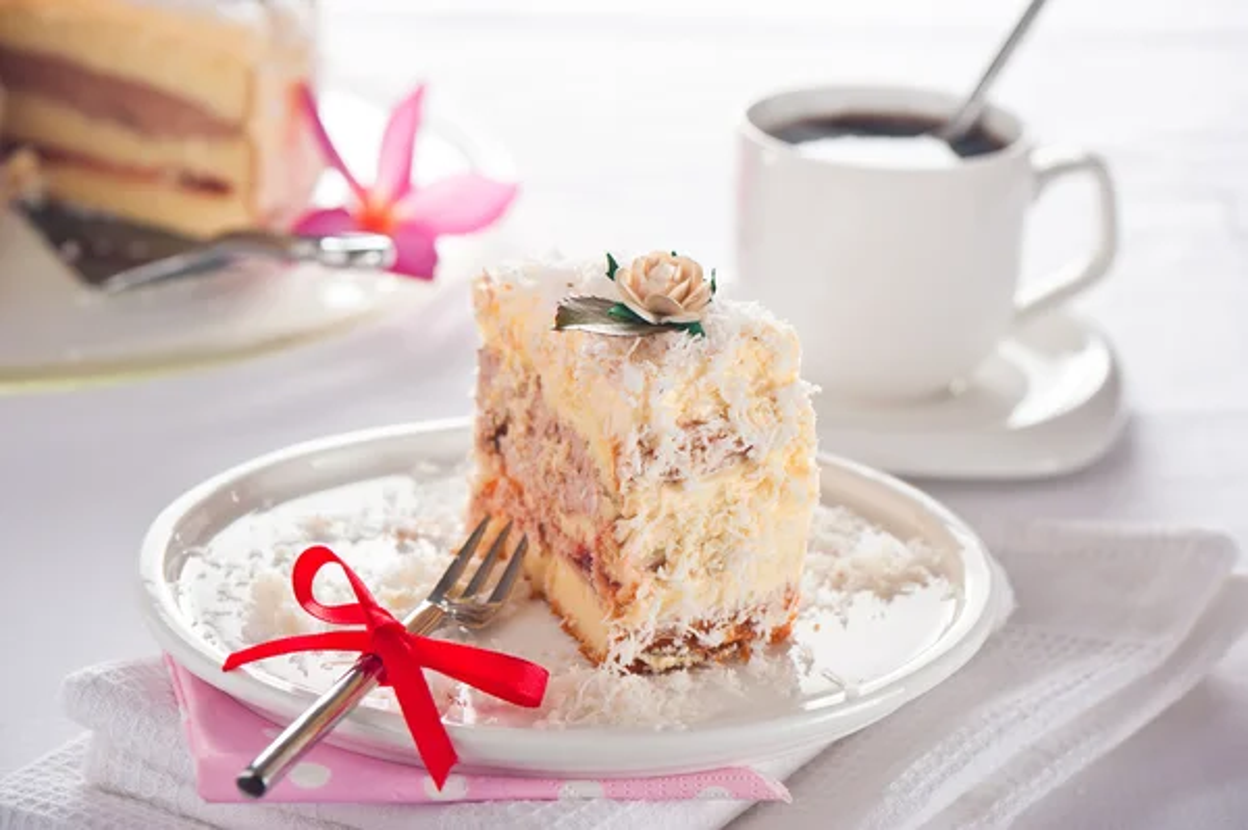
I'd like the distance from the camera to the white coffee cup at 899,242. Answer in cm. 74.5 centimetres
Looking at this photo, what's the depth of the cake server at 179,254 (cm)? 87.9 centimetres
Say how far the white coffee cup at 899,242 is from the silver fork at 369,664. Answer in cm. 24.4 centimetres
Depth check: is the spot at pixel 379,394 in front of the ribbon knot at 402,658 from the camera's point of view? no
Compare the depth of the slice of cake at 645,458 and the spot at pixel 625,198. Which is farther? the spot at pixel 625,198
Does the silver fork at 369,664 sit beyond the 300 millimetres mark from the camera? yes
